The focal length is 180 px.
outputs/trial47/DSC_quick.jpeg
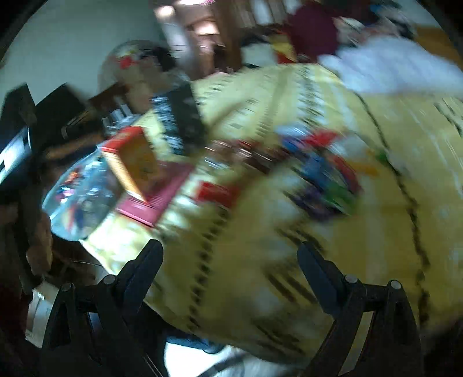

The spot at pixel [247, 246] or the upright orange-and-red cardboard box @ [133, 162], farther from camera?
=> The upright orange-and-red cardboard box @ [133, 162] is deeper.
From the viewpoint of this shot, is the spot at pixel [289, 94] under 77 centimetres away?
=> Yes
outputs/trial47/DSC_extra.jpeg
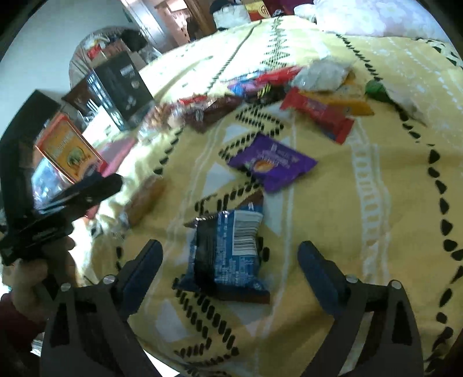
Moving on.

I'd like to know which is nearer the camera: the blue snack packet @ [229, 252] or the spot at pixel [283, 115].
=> Looks like the blue snack packet @ [229, 252].
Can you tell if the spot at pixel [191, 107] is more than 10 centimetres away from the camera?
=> Yes
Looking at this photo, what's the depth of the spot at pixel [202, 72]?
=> It's roughly 38.5 centimetres from the lens.
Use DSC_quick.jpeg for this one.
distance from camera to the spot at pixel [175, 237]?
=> Approximately 28.4 centimetres.
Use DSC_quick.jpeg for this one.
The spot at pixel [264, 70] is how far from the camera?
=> Estimated at 97.3 centimetres.
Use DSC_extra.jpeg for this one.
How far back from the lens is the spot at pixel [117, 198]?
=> Its depth is about 23.4 centimetres.
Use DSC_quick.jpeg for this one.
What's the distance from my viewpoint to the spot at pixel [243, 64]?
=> About 167.1 centimetres from the camera.
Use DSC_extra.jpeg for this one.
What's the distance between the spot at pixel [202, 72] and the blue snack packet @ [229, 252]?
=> Around 45.5 centimetres.
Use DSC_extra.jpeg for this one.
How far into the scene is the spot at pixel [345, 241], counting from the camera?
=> It's 9.9 centimetres away.
